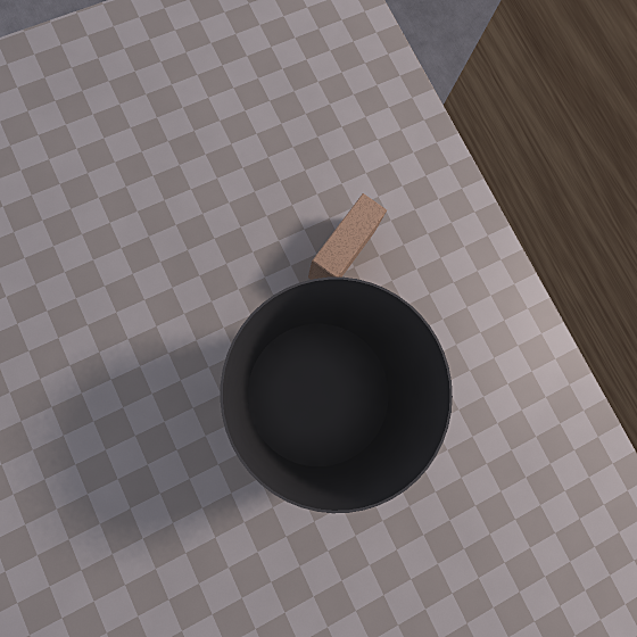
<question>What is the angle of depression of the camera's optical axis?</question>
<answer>80 degrees</answer>
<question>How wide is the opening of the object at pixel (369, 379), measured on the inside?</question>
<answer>0.12 m</answer>
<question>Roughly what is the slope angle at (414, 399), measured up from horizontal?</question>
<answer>88 degrees</answer>
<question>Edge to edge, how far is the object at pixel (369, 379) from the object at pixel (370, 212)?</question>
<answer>0.02 m</answer>
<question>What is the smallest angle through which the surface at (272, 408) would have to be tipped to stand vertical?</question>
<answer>90 degrees</answer>
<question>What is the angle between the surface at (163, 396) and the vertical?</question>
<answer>90 degrees</answer>
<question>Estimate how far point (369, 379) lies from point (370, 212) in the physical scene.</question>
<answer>0.13 m</answer>
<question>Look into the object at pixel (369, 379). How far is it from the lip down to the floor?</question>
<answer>0.13 m</answer>
